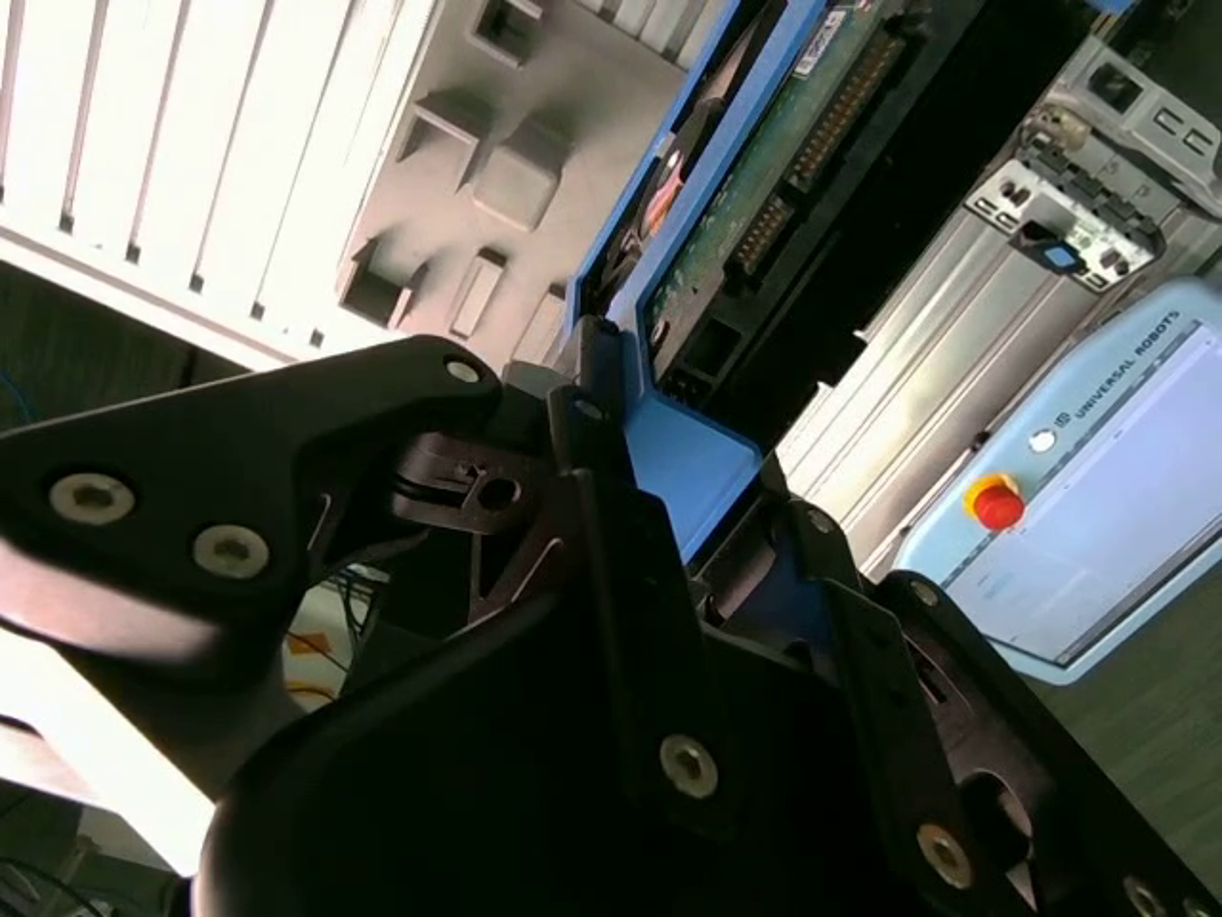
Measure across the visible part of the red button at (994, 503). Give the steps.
Actual span: about 3.1 cm
Edge pixels: (981, 490), (1015, 524)
Apparent span = sqrt((1015 - 981)^2 + (524 - 490)^2) = 48 px
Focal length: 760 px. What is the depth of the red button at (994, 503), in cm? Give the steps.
Depth = focal length * actual span / apparent span = 760 * 3.1 / 48 = 49.1 cm
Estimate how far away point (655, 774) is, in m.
0.065
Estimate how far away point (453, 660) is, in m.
0.074
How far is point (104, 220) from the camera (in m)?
0.460
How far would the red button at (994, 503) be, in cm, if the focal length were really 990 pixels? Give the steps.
Depth = focal length * actual span / apparent span = 990 * 3.1 / 48 = 63.9 cm
